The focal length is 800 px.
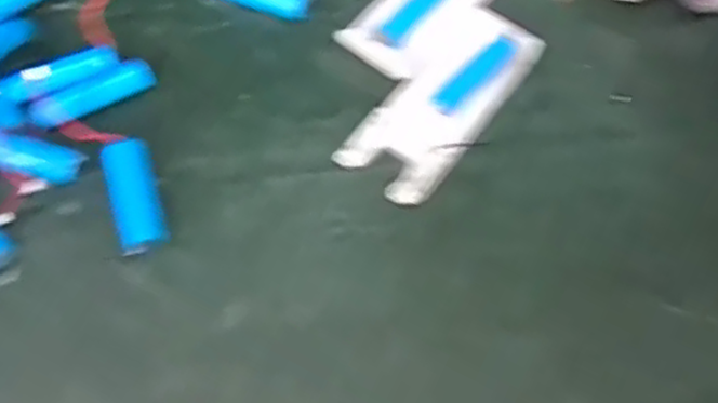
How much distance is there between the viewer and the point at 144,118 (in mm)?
380

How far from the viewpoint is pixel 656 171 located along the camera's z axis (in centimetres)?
35.7

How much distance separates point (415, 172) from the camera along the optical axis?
1.181 feet

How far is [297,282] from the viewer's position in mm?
345

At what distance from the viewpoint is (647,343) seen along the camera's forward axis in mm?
330

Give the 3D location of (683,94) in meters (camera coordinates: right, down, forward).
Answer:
(0.156, -0.051, 0.371)

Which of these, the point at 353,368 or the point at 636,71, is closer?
the point at 353,368

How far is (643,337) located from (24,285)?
261 mm

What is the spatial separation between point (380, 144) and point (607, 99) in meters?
0.112

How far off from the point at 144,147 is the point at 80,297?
0.232 ft

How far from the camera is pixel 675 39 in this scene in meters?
0.386

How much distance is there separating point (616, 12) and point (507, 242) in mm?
140

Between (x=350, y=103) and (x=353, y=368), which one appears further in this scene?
(x=350, y=103)

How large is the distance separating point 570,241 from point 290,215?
123 millimetres

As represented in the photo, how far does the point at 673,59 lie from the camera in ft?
1.250

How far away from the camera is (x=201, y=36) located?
398 millimetres

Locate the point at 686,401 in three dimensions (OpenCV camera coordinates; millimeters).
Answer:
(131, 79, 321)

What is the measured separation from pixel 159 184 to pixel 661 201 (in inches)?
8.83

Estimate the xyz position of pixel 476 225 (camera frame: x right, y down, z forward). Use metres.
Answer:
(0.052, 0.010, 0.354)

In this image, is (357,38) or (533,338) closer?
(533,338)

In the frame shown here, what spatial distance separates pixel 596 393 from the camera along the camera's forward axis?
324mm
